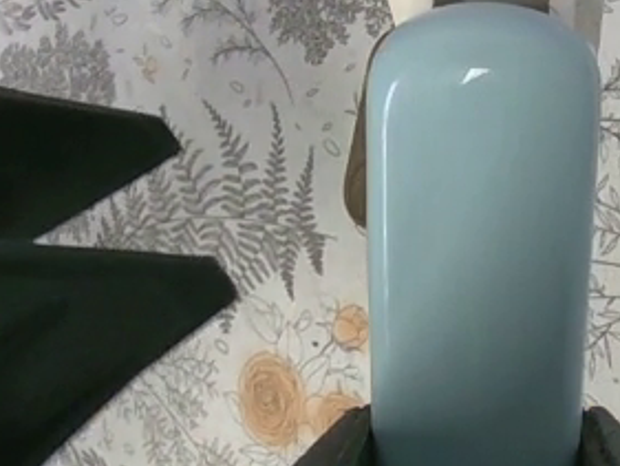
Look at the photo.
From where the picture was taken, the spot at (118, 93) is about 0.469 m away.
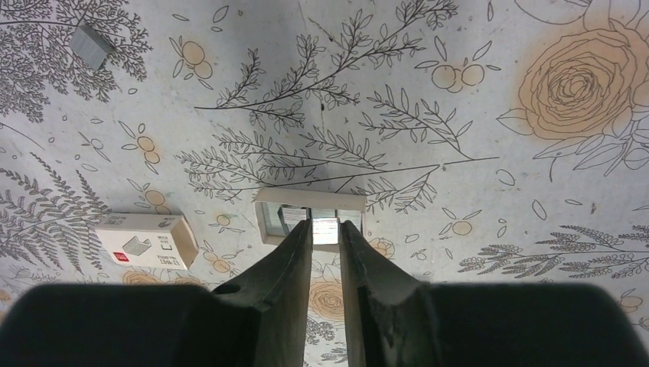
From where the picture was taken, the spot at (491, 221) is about 0.161 m away.
